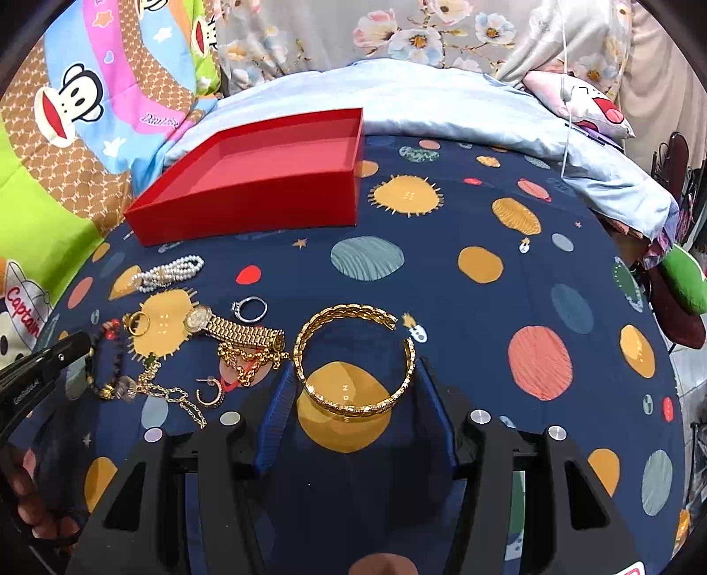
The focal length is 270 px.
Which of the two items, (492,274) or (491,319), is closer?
(491,319)

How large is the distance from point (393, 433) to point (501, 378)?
0.064 m

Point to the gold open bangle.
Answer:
[353,358]

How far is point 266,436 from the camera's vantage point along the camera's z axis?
0.232 ft

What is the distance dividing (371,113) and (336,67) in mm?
823

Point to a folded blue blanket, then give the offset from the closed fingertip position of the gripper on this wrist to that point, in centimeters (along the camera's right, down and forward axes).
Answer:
(442, 110), offset (15.2, -36.6, 25.4)

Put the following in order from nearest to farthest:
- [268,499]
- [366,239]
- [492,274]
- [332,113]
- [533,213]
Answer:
[268,499] < [492,274] < [366,239] < [533,213] < [332,113]

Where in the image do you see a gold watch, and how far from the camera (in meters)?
(234, 329), 0.157 meters

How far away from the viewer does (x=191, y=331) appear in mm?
154

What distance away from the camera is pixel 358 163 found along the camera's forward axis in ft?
0.733

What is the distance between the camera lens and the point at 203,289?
0.183m

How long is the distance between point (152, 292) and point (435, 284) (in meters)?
0.227

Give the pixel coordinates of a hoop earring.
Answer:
[212, 393]

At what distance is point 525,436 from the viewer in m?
0.063

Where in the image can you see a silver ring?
(252, 307)

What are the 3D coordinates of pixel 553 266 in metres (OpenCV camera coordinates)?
(0.159, -0.026, 0.176)

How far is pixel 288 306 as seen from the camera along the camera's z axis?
0.168m

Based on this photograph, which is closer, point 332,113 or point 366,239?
point 366,239

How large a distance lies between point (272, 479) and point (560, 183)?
44.9cm

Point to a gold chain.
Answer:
[176, 393]

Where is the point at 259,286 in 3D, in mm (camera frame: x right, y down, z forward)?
(-65, -8, 180)

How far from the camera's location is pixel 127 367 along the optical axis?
0.142 meters

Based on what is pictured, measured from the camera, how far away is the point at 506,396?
0.392 feet
